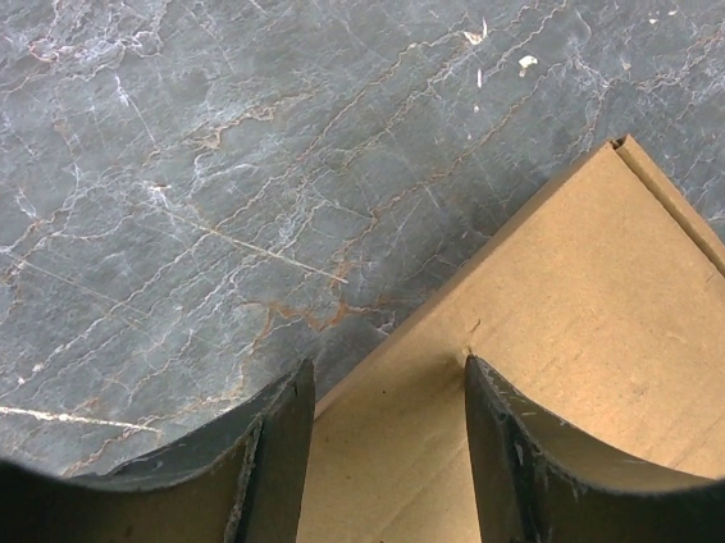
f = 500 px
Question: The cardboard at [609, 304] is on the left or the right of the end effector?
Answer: Right

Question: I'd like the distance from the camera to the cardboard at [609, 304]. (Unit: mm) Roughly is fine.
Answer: Approximately 159 mm

